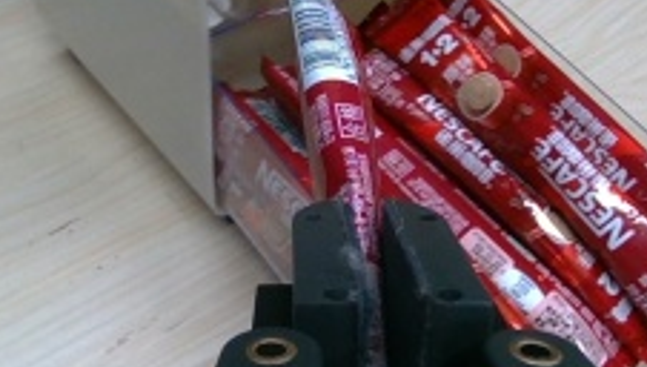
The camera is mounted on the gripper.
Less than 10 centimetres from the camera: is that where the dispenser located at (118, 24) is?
No.
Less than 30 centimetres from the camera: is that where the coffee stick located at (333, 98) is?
Yes.
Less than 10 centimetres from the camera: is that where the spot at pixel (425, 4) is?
No.
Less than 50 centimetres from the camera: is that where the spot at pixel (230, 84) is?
Yes.
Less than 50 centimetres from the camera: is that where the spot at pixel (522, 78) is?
Yes.
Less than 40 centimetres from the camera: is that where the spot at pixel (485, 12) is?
Yes.
